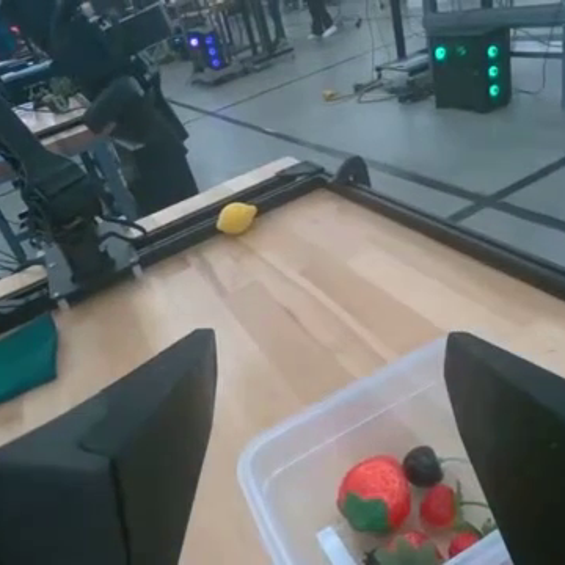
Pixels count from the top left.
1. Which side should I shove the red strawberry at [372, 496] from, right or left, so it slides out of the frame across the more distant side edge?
right
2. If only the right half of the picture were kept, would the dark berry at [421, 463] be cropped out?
no
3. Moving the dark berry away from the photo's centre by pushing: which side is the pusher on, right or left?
left
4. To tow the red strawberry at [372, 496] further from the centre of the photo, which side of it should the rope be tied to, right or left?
right
